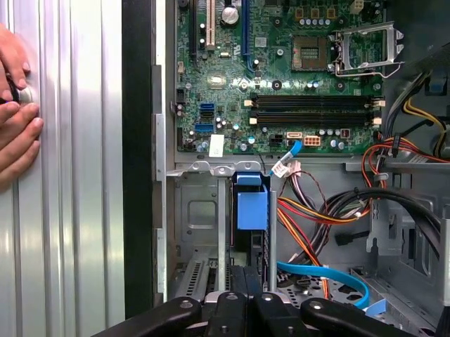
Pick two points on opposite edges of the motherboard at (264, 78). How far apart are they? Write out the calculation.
Real span ≈ 24.2 cm
Edge pixels: (176, 78), (381, 78)
Apparent span = 381 - 176 = 205 px
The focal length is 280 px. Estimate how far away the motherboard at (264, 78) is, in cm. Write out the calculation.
Distance from the camera = focal length × real span / apparent span = 280 × 24.2 / 205 = 33.1 cm
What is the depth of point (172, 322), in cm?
9.6
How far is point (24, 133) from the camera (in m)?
0.337
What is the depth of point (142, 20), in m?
0.175
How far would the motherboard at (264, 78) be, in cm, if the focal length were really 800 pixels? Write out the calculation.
Distance from the camera = focal length × real span / apparent span = 800 × 24.2 / 205 = 94.4 cm
